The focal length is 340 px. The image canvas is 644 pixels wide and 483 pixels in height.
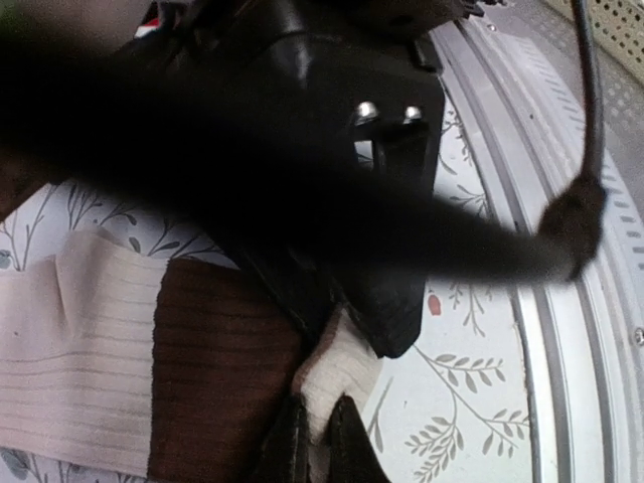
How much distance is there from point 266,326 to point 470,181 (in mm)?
120

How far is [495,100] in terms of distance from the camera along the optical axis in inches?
7.77

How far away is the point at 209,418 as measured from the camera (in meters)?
0.095

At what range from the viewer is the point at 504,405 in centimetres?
10.8

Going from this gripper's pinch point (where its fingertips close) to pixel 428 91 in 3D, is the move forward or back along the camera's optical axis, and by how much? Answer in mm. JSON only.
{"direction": "back", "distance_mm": 20}

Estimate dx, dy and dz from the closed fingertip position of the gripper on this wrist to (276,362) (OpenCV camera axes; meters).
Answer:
(-0.014, -0.011, 0.011)

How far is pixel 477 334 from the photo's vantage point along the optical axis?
12.2 centimetres

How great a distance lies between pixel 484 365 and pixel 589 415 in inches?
2.46

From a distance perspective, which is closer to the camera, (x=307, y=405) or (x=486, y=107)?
(x=307, y=405)

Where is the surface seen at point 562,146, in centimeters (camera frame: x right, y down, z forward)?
(15.9, -5.9, 18.0)

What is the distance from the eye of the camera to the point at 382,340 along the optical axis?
0.275 feet

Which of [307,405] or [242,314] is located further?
[242,314]

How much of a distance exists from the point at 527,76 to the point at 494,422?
247mm

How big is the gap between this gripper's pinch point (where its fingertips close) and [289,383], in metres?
0.013

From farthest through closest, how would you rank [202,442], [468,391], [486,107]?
[486,107] → [468,391] → [202,442]

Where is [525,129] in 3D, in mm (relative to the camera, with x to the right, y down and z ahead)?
(132, -69, 185)

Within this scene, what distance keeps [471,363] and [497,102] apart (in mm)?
171

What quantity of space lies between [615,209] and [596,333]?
0.295ft

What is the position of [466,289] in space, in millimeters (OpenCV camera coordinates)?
(61, 22, 131)

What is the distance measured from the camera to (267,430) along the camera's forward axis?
0.310 ft

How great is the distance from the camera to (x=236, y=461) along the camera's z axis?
8.9cm

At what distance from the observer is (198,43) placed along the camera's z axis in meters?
0.063

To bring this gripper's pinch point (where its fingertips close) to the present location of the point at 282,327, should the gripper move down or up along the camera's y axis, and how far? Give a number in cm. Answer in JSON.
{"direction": "up", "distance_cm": 2.2}

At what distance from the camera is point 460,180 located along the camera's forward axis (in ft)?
0.524

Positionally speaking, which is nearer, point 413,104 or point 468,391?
point 413,104

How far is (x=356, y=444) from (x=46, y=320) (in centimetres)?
13.0

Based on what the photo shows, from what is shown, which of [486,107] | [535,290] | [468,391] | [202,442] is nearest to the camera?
[202,442]
